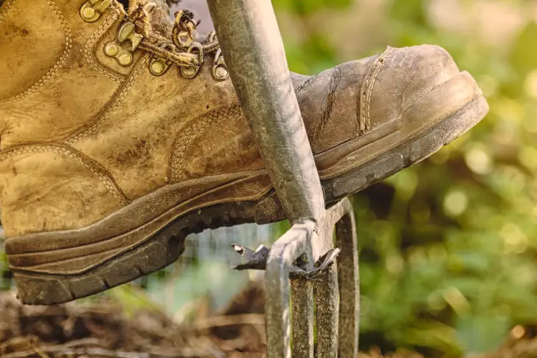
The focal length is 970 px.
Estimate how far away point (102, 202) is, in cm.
59.0
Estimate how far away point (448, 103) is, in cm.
53.8
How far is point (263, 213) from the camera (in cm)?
55.8
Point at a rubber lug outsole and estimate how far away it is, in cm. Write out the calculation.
Position in the image: (237, 216)
Edge pixels: (21, 301), (485, 113)
Span in pixels = √((485 - 21)² + (301 - 113)²) = 501 px
Physical span ≈ 30.0 cm
Depth = focal length · physical span / span in pixels = 970 · 30.0 / 501 = 58.1 cm
